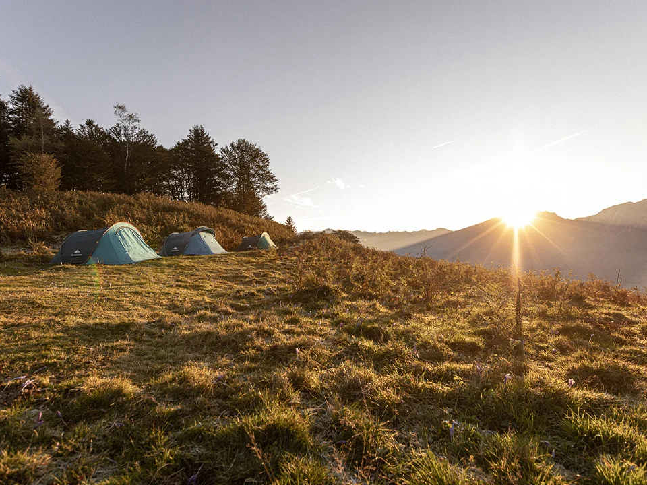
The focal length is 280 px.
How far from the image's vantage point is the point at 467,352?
17.0 feet

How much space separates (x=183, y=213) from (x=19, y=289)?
2017cm

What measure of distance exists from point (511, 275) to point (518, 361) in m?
9.95

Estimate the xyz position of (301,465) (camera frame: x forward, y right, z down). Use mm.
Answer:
(2347, -178, 1883)

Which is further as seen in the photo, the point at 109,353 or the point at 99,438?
the point at 109,353

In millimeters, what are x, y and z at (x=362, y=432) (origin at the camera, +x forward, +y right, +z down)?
(2807, 407, 1930)

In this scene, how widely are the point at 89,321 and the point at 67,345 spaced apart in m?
1.29

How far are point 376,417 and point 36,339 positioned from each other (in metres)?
5.57

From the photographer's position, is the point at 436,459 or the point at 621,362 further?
the point at 621,362

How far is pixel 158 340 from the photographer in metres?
5.36

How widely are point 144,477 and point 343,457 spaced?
169cm

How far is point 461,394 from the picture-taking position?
142 inches

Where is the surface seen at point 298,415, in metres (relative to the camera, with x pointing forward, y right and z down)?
(2.97, -0.26, 1.85)

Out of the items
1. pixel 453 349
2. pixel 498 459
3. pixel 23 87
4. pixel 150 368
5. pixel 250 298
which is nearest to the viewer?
pixel 498 459

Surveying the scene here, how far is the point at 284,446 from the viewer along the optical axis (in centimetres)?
268

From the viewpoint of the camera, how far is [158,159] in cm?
4517

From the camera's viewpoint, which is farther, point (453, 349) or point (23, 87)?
point (23, 87)

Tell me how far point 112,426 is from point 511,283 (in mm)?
13826

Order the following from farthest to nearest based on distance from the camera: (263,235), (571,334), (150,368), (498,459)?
(263,235), (571,334), (150,368), (498,459)

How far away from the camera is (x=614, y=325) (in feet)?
22.4

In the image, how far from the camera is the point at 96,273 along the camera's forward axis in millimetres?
11112

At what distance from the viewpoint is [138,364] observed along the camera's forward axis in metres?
4.38

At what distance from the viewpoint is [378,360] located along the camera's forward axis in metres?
4.78
